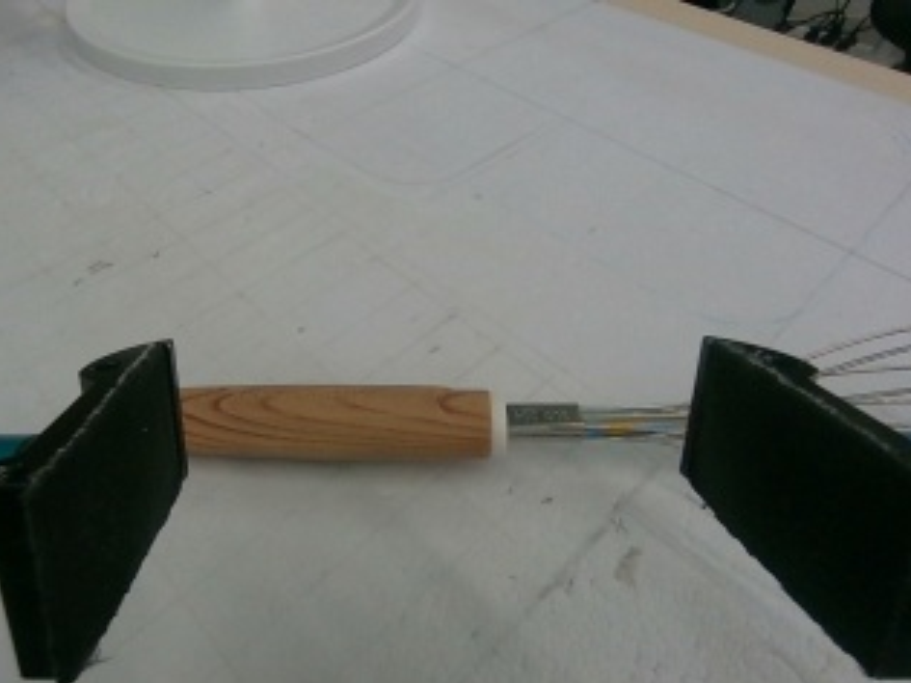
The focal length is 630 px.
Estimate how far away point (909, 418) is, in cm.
17.5
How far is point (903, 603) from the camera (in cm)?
6.4
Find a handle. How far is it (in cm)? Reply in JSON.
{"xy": [313, 423], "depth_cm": 16.1}
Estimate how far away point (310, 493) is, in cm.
16.4
